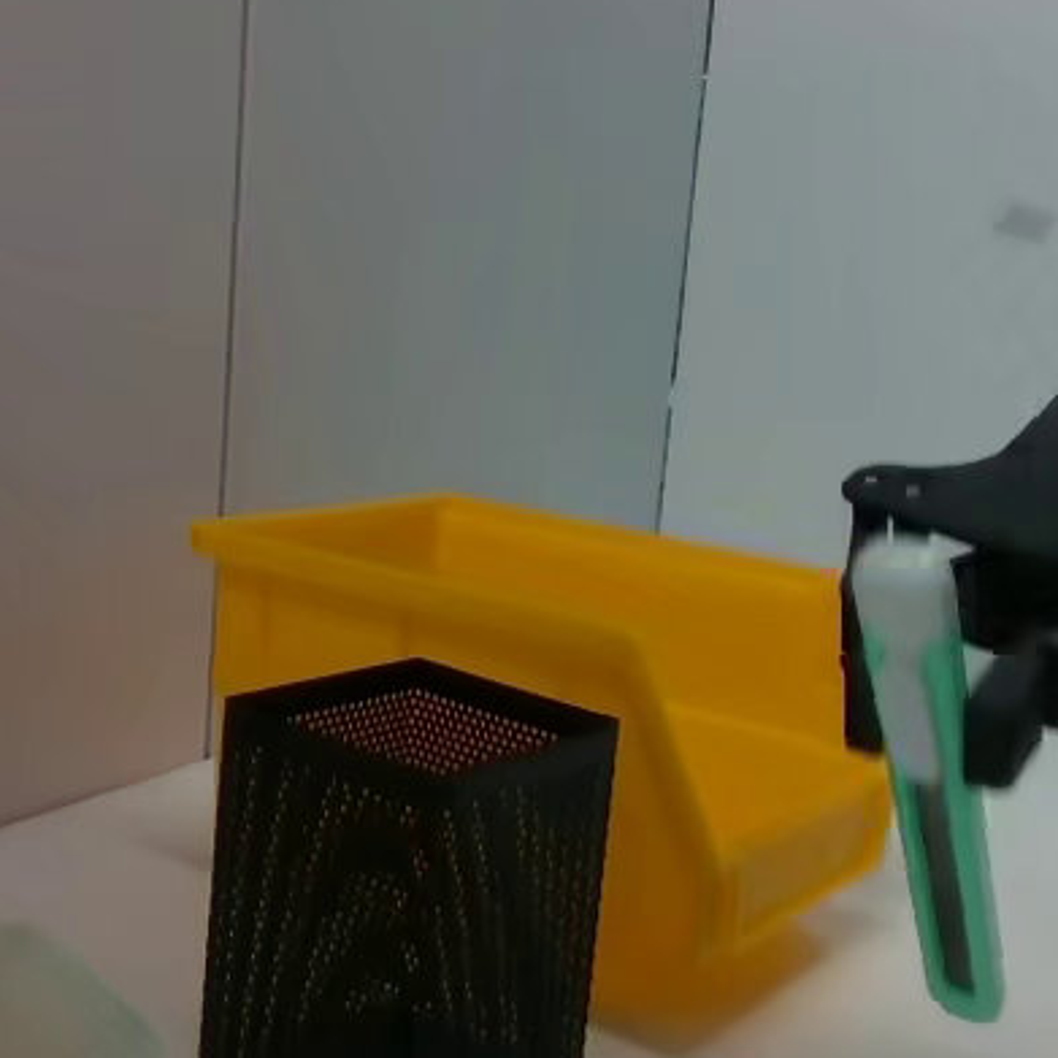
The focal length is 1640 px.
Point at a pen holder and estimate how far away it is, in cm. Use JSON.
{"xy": [415, 807], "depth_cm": 36.8}
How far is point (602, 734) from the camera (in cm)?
41.1
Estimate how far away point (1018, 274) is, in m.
0.921
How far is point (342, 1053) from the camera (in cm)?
38.9
